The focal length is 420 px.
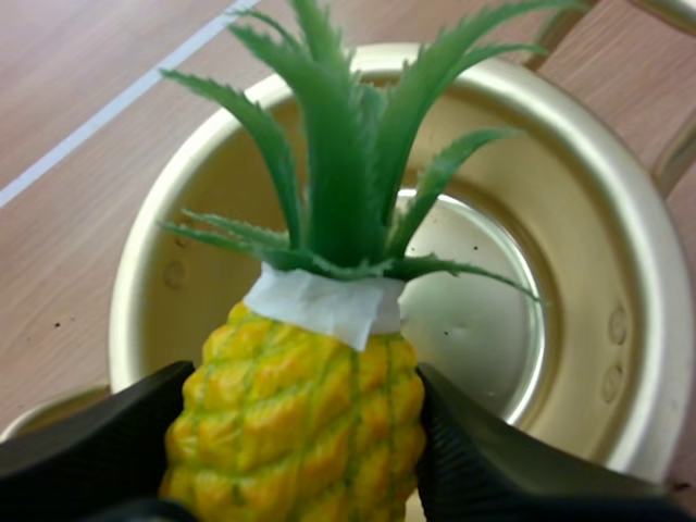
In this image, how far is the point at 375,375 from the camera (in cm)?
8.6

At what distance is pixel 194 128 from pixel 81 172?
82 mm

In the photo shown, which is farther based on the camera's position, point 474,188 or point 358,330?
point 474,188

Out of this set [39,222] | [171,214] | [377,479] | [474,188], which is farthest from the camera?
[39,222]

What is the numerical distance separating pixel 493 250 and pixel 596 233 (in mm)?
64

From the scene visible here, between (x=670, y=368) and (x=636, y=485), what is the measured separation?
0.147 feet

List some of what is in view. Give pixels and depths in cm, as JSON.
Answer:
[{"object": "pineapple", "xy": [299, 413], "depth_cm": 7.7}]

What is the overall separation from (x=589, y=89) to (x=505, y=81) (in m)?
0.097

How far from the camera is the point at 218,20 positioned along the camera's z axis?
0.263 m

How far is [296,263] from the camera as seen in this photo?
0.092 metres

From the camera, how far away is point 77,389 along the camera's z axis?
0.727 ft

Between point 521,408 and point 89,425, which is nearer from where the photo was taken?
point 89,425

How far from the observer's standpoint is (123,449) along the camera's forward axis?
0.083m

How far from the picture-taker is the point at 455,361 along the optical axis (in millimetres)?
171

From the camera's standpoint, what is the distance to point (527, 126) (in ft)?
0.384

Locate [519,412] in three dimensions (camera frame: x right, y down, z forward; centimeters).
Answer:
(6.4, 5.6, 15.9)

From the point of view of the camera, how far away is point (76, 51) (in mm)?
292

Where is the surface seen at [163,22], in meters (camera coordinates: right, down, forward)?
(-0.124, -0.161, 0.276)
